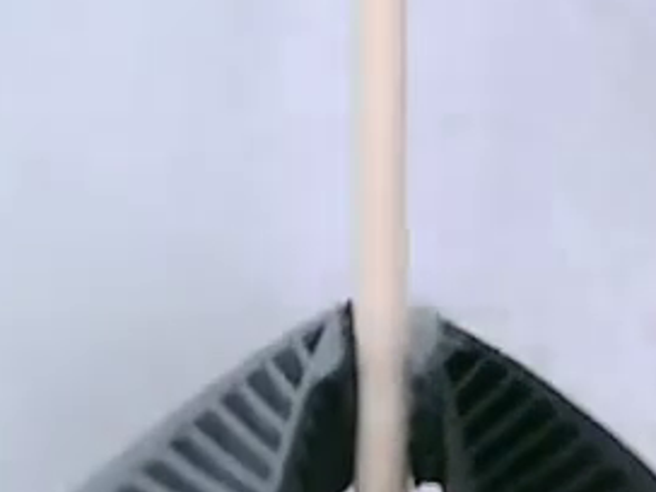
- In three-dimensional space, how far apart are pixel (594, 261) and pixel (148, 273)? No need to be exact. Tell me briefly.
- ~12 cm
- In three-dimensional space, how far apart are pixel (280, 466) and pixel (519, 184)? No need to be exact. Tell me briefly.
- ~15 cm
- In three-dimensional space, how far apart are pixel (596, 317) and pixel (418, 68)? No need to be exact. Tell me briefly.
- ~7 cm
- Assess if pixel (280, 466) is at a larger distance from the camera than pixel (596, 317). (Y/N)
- N
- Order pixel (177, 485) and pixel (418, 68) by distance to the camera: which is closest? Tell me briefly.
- The nearer one is pixel (177, 485).
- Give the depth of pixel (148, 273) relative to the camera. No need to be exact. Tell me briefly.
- Roughly 29 cm from the viewpoint.
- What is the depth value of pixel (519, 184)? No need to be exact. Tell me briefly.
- About 24 cm.
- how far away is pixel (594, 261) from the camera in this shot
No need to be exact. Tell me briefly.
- It's about 23 cm away.
